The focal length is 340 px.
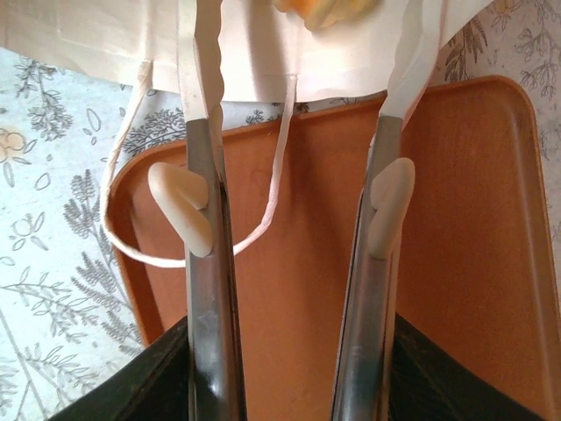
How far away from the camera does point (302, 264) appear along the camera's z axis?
7.86 inches

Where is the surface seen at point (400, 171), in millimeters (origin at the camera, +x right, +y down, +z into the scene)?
(25, -9, 73)

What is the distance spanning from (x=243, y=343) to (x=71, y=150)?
13.6 centimetres

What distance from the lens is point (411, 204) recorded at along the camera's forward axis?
0.708ft

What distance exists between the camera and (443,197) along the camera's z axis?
0.222 metres

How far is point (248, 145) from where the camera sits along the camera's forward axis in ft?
0.605

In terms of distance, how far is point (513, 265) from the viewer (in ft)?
0.798

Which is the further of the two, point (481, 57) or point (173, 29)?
point (481, 57)

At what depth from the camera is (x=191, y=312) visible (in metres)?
0.078

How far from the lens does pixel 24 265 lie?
16.5 centimetres

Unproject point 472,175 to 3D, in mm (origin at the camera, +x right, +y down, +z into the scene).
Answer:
(127, -25, 227)

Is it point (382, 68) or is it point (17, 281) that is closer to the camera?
point (17, 281)

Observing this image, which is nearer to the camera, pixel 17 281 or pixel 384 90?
pixel 17 281

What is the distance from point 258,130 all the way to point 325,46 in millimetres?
62

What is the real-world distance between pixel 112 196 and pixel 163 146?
0.035 m

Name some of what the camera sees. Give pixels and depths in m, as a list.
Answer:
- board [465, 220]: 0.228 m

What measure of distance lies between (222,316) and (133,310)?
111 mm

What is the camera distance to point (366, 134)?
203mm
